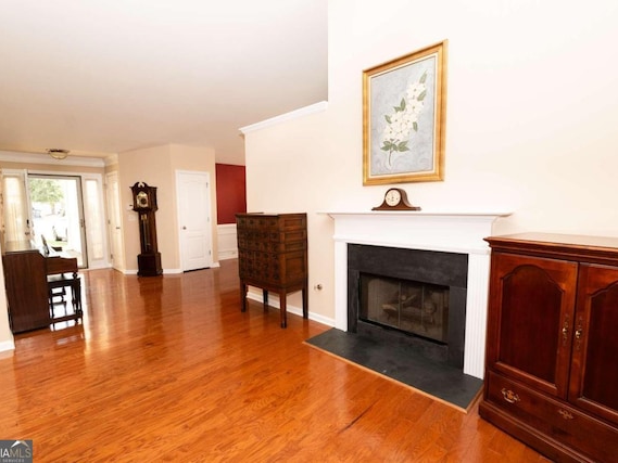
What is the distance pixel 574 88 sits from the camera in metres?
1.80

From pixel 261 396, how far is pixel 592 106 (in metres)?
2.74

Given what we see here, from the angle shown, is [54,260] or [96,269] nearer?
[54,260]

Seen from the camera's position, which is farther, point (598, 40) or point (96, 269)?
point (96, 269)

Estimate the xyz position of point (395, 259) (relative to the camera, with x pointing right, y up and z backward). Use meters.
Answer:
(0.77, -0.25, -2.71)

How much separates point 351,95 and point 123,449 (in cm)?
313

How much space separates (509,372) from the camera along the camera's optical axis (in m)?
1.75

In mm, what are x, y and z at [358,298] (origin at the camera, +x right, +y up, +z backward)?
(502, -677, -3075)

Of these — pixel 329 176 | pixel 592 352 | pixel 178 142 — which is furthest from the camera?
pixel 178 142

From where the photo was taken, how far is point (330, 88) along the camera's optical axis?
3.09 meters

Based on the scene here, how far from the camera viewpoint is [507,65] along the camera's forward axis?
203 centimetres

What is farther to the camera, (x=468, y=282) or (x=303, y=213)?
(x=303, y=213)

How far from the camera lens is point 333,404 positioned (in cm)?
205

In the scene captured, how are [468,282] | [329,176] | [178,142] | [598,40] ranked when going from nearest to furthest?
[598,40] < [468,282] < [329,176] < [178,142]

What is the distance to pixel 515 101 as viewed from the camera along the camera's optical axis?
2.01 meters

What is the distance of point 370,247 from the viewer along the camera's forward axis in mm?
2897

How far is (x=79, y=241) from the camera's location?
698 centimetres

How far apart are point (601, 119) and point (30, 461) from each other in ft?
11.9

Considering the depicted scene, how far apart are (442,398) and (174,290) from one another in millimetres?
4335

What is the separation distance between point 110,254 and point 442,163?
761 centimetres

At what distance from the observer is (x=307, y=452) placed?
1659mm

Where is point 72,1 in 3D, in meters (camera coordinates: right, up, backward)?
(-1.72, 1.68, -2.24)

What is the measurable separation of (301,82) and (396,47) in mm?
1500
